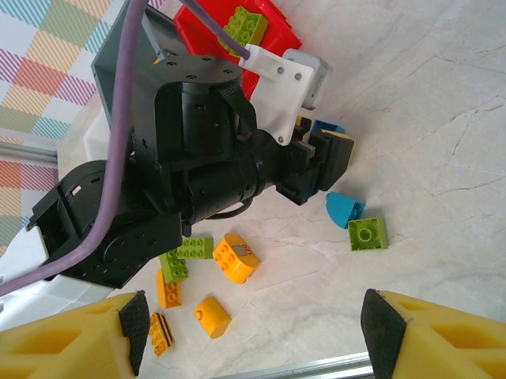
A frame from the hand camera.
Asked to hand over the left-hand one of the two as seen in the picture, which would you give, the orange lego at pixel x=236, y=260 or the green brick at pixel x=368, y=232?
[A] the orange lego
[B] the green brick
A
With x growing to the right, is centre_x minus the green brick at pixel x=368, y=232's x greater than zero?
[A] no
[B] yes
A
